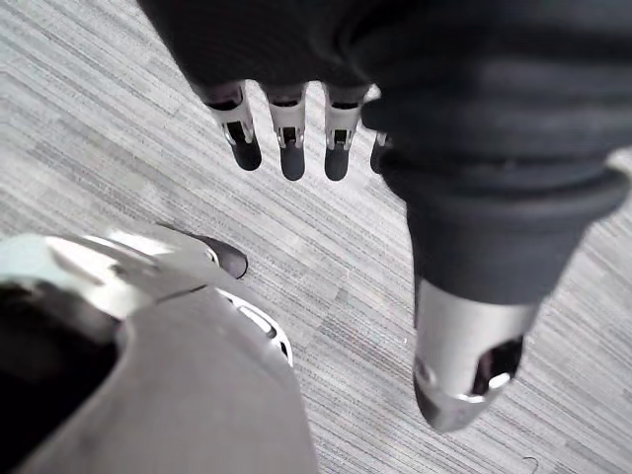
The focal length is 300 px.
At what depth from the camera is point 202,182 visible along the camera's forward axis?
1.842 feet

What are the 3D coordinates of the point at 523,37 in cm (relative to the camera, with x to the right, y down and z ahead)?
(2.8, -2.9, 4.2)

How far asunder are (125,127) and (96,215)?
164 millimetres

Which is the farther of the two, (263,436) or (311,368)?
(311,368)

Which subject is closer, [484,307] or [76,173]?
[484,307]

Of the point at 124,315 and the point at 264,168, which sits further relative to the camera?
the point at 264,168

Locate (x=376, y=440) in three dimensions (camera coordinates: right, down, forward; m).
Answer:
(0.105, 0.392, 0.603)

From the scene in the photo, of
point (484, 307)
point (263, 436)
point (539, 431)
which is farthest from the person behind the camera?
point (539, 431)

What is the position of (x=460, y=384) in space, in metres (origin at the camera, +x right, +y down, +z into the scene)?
(0.035, 0.036, 0.077)

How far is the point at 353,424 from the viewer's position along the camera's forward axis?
23.47 inches

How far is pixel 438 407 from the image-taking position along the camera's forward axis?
8.6cm

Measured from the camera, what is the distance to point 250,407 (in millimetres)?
109

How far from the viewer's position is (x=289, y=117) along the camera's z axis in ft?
0.48

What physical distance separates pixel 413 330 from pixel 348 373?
6.54 inches

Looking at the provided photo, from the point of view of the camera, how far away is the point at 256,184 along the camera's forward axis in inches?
23.15

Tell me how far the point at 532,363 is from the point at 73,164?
40.03 inches

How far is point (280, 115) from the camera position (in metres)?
0.14

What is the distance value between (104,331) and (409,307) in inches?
23.95

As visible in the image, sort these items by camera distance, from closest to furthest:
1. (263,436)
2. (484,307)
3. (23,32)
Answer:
(484,307)
(263,436)
(23,32)

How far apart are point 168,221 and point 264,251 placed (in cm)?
17.9

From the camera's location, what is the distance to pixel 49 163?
0.50 metres

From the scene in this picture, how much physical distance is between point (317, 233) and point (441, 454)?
53.2 cm

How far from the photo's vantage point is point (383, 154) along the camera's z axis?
0.07 m
